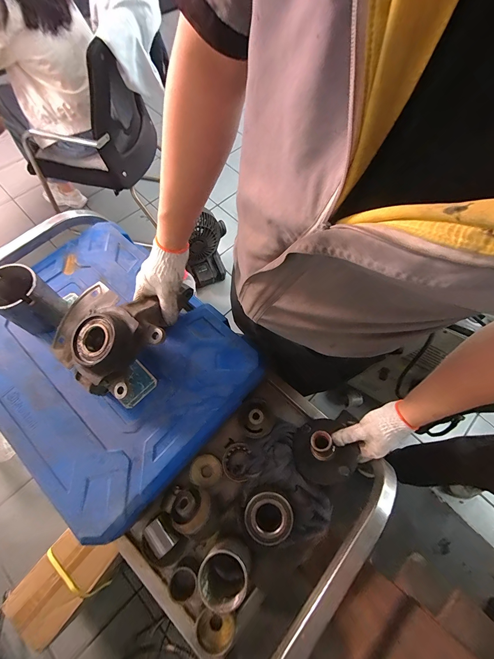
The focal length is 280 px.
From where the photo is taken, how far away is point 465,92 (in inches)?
5.68

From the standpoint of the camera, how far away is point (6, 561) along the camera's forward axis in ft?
3.654

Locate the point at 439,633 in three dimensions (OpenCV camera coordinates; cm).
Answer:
(24.2, 38.1, 35.2)

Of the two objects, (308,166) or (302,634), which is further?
(302,634)

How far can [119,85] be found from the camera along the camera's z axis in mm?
1154

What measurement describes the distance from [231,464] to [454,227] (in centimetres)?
54.1

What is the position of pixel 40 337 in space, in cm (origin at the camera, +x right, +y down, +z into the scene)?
(-39.6, 1.5, 53.9)

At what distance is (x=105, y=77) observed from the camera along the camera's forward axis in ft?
3.294

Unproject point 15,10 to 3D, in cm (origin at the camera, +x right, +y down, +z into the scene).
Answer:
(-76.6, -105.5, 93.0)

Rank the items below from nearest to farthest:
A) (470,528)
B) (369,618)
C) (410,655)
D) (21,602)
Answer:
(410,655) → (369,618) → (21,602) → (470,528)

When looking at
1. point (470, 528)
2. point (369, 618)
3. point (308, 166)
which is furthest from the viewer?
point (470, 528)

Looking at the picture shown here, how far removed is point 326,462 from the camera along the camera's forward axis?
1.695ft

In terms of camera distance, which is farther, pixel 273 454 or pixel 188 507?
pixel 273 454

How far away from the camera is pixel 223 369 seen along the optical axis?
512 mm

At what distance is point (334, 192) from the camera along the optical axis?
199mm

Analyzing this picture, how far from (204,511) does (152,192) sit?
1.893m

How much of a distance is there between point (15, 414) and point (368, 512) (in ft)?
1.968

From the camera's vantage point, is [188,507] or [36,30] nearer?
[188,507]

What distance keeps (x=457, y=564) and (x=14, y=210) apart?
2.898m

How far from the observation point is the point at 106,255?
0.615m

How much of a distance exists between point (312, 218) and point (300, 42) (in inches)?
4.04

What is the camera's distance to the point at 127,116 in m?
1.280

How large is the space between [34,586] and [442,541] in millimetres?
1408
